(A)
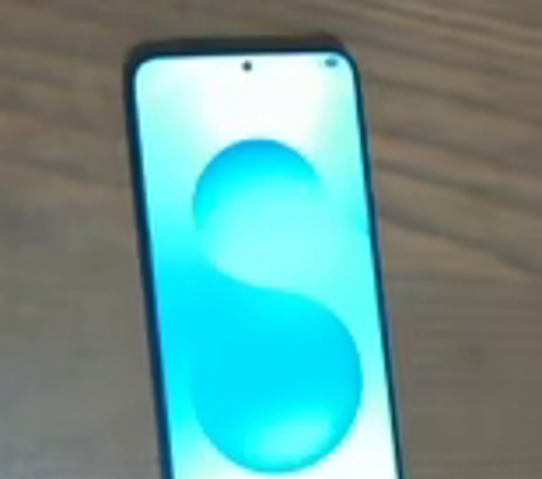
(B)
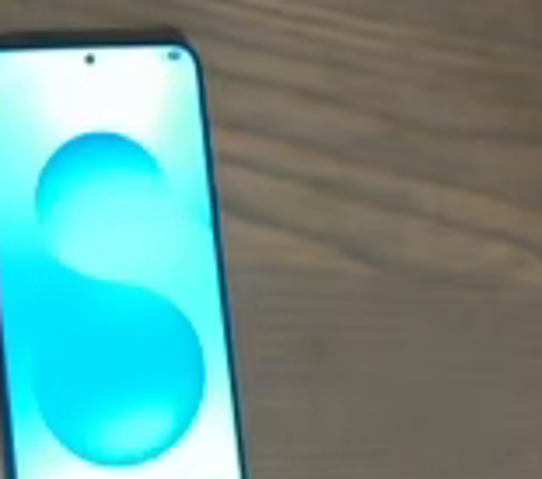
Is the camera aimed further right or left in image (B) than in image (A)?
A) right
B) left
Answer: A
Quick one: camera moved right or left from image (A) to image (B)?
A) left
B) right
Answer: B
